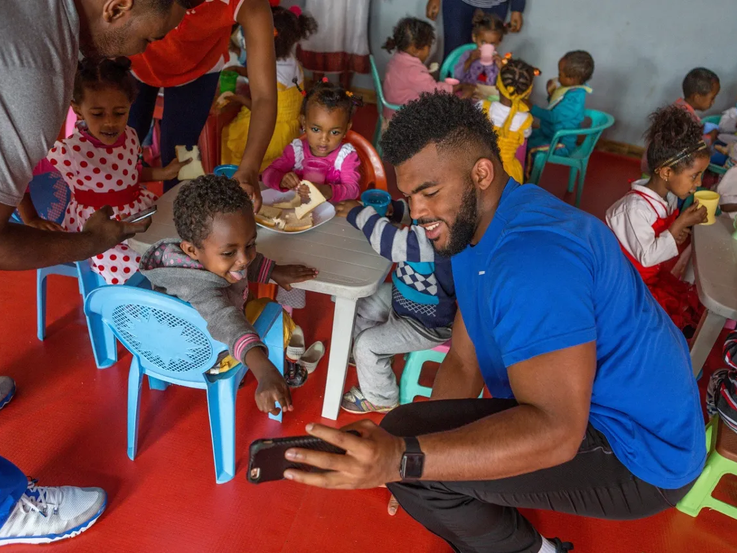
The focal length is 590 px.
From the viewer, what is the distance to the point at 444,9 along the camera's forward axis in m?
5.43

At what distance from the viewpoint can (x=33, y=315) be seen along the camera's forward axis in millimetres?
2887

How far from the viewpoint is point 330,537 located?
2.03 m

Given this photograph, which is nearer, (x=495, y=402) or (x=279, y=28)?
(x=495, y=402)

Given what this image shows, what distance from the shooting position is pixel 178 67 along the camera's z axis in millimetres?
2716

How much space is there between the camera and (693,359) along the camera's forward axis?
2.30 meters

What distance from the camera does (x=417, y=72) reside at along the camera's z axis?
14.6 feet

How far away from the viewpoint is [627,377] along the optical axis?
1473mm

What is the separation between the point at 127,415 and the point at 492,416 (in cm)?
161

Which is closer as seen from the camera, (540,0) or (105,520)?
(105,520)

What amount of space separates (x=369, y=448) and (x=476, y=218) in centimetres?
70

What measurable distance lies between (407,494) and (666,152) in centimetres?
204

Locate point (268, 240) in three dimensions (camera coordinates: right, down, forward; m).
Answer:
(-0.36, -0.13, 2.16)

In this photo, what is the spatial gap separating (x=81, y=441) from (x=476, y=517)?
154 centimetres

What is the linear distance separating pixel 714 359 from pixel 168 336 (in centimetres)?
275

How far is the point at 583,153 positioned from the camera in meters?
4.24

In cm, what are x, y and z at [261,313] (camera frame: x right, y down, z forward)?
(-36, 13, 202)

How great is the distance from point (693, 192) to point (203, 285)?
235 centimetres

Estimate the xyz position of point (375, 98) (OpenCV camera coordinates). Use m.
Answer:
(0.08, -1.94, 6.45)

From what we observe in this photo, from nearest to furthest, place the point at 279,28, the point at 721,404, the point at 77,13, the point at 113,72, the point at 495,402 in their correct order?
the point at 77,13 → the point at 495,402 → the point at 721,404 → the point at 113,72 → the point at 279,28

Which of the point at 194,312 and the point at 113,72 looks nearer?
the point at 194,312

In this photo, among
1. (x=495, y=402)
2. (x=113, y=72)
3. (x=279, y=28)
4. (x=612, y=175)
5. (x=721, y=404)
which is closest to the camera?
(x=495, y=402)

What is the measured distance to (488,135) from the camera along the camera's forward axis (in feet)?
5.38
